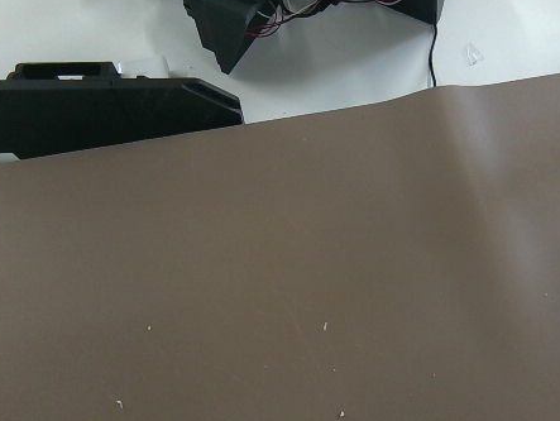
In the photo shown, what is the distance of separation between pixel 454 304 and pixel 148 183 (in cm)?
29.3

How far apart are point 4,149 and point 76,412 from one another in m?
0.302

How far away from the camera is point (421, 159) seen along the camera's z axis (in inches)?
21.31

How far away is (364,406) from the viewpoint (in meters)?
0.463

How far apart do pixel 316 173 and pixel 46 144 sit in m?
0.284

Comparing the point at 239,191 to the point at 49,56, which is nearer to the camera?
the point at 239,191

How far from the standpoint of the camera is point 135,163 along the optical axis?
0.556m

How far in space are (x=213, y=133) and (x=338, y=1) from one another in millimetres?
288

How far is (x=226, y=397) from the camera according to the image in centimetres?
47.2

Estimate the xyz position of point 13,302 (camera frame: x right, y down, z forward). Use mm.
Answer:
(-225, 79, 514)

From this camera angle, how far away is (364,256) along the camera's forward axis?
1.673ft

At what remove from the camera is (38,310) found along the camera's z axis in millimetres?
510

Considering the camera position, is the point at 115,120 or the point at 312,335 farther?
the point at 115,120

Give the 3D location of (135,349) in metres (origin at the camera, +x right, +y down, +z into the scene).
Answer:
(-0.119, 0.115, 0.492)

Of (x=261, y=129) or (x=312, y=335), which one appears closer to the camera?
(x=312, y=335)

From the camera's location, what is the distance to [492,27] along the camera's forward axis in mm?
720

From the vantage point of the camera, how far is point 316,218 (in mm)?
526

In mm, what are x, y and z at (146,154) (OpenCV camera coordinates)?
(-124, -51, 560)

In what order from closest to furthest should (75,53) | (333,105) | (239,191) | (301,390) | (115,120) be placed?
1. (301,390)
2. (239,191)
3. (115,120)
4. (333,105)
5. (75,53)

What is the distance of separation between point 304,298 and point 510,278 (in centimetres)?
17.9

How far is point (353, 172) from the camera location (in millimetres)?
540

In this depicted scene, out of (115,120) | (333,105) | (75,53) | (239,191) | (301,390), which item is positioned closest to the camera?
(301,390)

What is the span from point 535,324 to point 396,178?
0.574 feet
